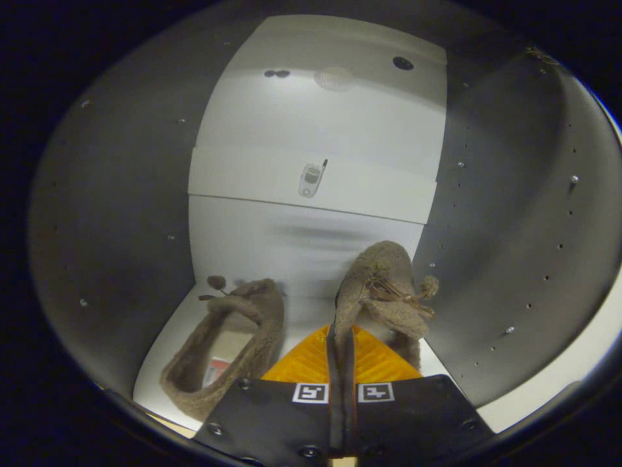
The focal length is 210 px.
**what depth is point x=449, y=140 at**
231 mm.

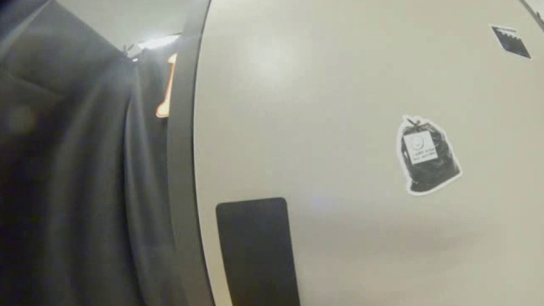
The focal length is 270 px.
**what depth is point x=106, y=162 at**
657 mm.

